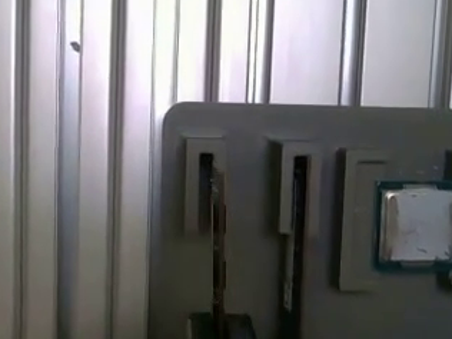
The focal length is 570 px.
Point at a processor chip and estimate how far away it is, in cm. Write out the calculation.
Position in the image: (419, 226)
Edge pixels: (419, 182), (419, 268)
Span in the image = 268 - 182 = 86 px
Physical span ≈ 3.5 cm
Depth = focal length * physical span / span in the image = 570 * 3.5 / 86 = 23.2 cm
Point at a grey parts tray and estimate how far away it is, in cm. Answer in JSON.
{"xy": [262, 133], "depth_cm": 23.0}
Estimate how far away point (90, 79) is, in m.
0.236
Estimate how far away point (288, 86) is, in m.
0.238
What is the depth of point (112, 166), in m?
0.240
